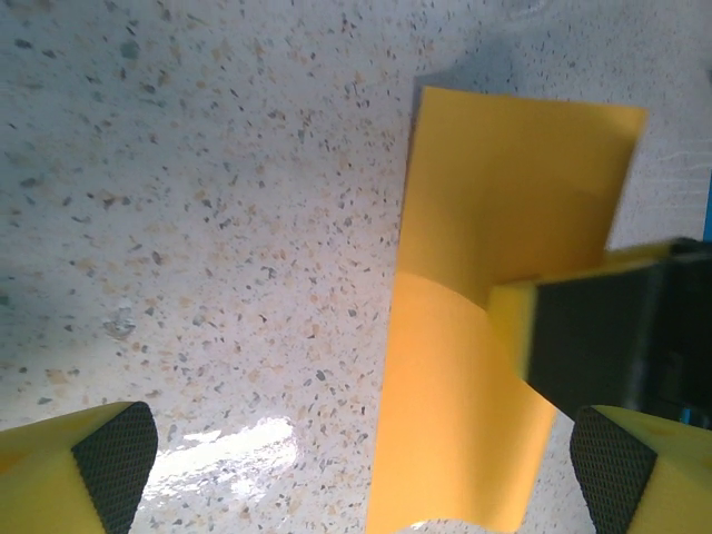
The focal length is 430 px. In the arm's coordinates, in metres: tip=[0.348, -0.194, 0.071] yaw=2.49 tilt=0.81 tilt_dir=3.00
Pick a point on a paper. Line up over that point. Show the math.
Paper: at (490, 200)
Going straight down, the gripper lands at: (234, 358)
Gap right in the image ≈ 0.105 m
Gap up in the image ≈ 0.051 m
Image right, in the arm's axes = (cos(yaw), sin(yaw)) = (cos(2.49), sin(2.49)) = (-0.795, 0.606)
Image up, in the arm's axes = (-sin(yaw), cos(yaw)) = (-0.606, -0.795)
Move = gap right × image right + gap up × image up = 0.105 × (-0.795, 0.606) + 0.051 × (-0.606, -0.795) = (-0.114, 0.023) m
Goal = tip + move = (0.348, -0.194) + (-0.114, 0.023) = (0.234, -0.171) m
Distance to move = √((-0.114)² + 0.023²) = 0.116 m
Lined up to begin with (within 0.02 m)? 0.116 ≥ 0.02, so no
